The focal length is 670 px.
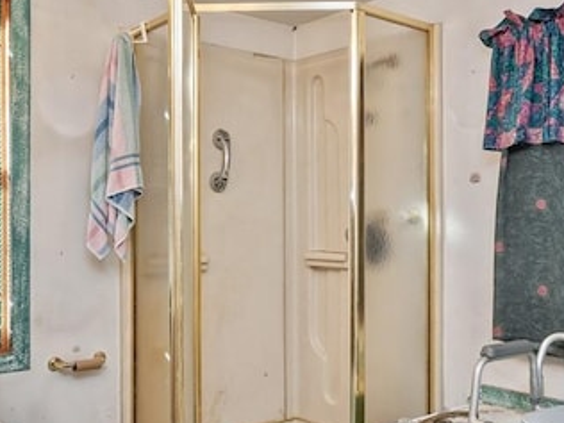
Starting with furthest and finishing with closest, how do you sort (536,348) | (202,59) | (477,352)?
(202,59) > (477,352) > (536,348)

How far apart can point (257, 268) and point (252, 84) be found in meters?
0.89

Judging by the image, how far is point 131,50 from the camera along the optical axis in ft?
8.91

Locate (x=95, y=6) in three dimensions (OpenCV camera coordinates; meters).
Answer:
(-0.75, -0.82, 2.86)

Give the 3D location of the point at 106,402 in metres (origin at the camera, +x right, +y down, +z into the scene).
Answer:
(-0.73, 0.80, 2.83)

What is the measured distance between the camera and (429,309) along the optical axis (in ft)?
8.87

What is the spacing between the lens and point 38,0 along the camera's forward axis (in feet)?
8.91

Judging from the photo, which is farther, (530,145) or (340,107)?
(340,107)

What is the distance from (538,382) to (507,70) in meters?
1.11

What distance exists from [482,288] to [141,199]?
1371mm

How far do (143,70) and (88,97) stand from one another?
272 mm

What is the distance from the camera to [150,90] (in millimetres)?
2645

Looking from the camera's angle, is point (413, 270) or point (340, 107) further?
point (340, 107)

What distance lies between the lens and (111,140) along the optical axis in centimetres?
261

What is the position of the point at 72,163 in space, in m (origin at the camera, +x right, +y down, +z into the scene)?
(-0.82, -0.19, 2.77)

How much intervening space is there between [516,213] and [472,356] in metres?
0.62

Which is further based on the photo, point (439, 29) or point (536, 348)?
point (439, 29)

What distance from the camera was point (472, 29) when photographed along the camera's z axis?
2.63 m

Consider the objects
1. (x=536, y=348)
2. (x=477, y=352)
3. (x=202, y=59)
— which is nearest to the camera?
(x=536, y=348)

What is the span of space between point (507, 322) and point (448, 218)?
0.53m

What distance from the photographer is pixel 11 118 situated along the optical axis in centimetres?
262

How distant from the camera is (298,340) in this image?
3.40 metres

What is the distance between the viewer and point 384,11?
8.58 feet
